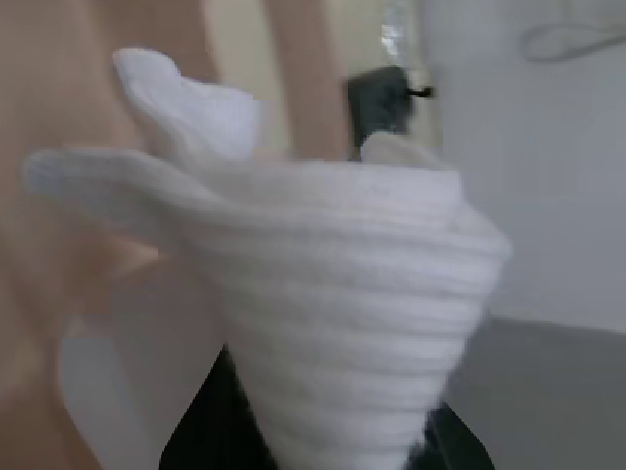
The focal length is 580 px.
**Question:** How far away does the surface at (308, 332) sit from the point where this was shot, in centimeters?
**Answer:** 5.5 centimeters

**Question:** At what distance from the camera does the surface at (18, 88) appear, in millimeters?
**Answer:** 186 millimeters

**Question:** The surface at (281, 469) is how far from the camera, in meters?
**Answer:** 0.059 meters

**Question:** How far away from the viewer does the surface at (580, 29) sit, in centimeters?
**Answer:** 43.4 centimeters

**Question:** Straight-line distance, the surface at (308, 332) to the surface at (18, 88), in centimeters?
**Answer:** 17.4 centimeters

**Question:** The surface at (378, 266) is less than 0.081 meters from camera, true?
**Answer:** yes

